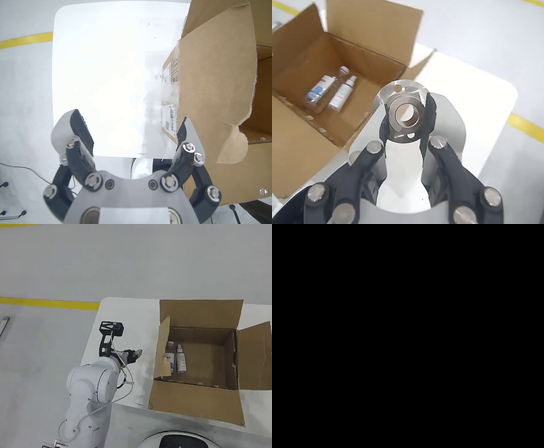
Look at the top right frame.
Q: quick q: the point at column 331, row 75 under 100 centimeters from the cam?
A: yes
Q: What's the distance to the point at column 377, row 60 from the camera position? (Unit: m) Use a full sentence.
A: From the lens, the point at column 377, row 60 is about 0.437 meters away.
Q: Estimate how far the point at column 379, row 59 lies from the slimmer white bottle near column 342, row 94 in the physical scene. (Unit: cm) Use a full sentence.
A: The vector from the slimmer white bottle near column 342, row 94 to the point at column 379, row 59 has a length of 18.2 centimeters.
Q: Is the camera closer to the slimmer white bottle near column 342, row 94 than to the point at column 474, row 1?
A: yes
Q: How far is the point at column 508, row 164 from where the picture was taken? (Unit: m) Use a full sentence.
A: The z-distance from the camera to the point at column 508, row 164 is 0.966 meters.
